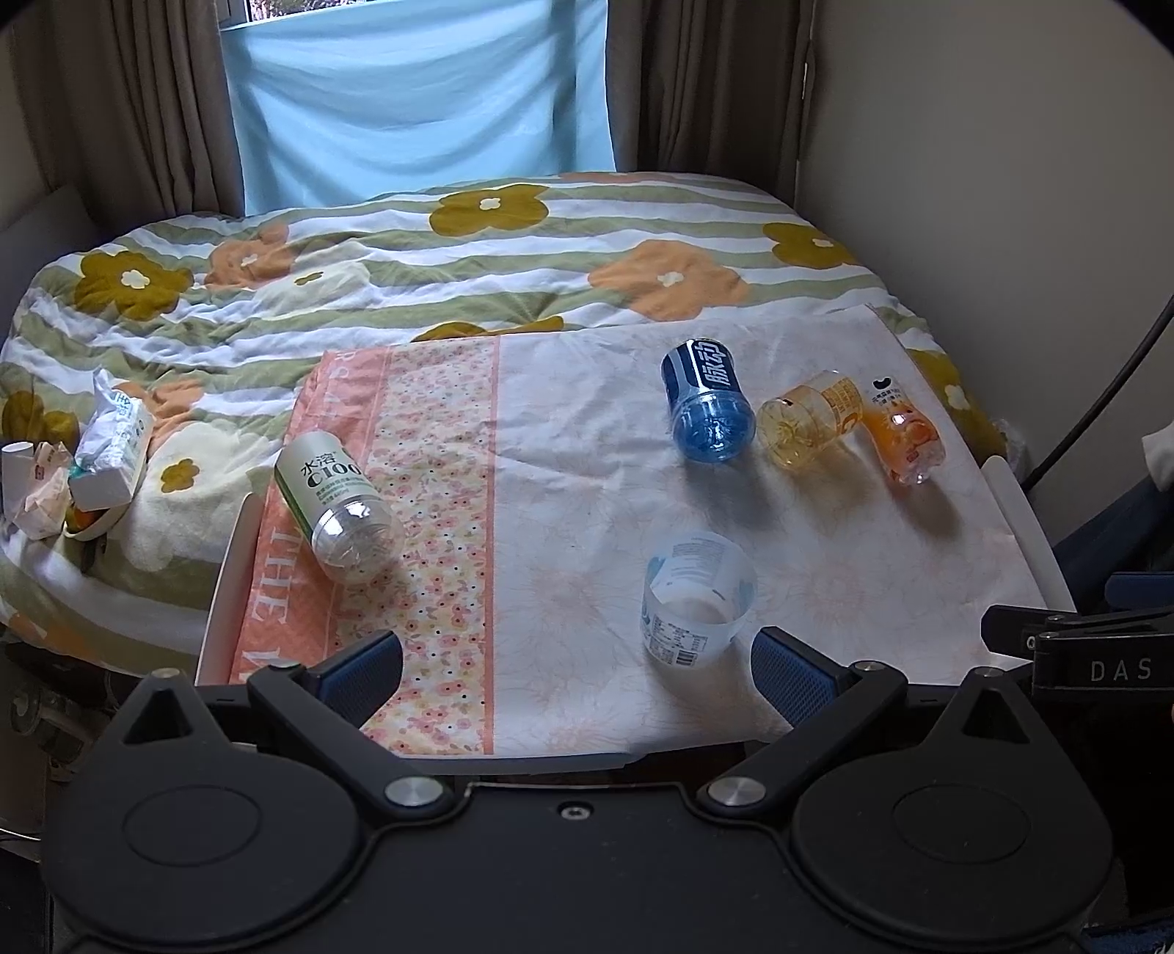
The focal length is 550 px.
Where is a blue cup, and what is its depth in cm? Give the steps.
Position in the image: (706, 410)
Endpoints: (669, 408), (743, 394)
Size in pixels = √((743 − 669)² + (408 − 394)²) = 75 px
Real size ≈ 5.7 cm
Depth = focal length × real size / size in pixels = 550 × 5.7 / 75 = 41.8 cm
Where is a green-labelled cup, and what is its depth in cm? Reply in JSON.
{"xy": [334, 495], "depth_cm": 33.2}
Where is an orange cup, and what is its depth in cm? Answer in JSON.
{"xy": [902, 439], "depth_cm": 38.1}
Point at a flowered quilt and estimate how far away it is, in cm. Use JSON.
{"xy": [478, 249], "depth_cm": 97.5}
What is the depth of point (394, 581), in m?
0.36
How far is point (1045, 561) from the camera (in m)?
0.33
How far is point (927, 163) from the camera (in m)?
0.80
